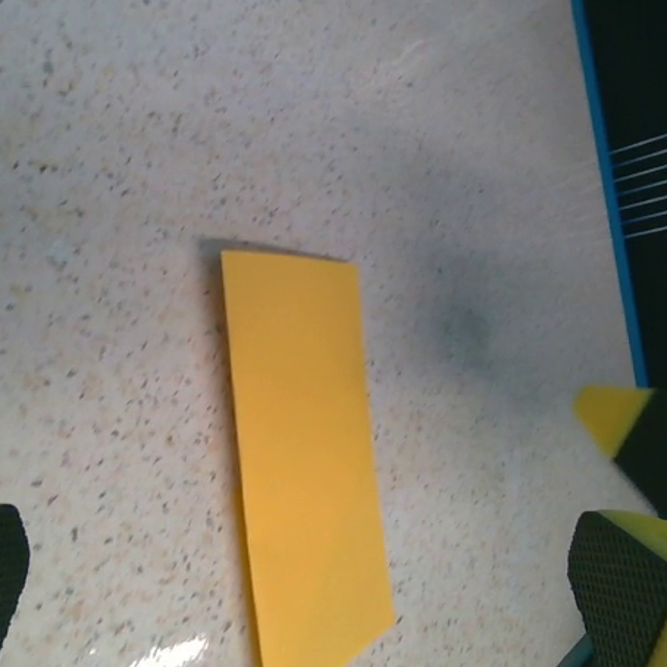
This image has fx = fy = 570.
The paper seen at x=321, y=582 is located 0.192 m from the end effector's fingertips.
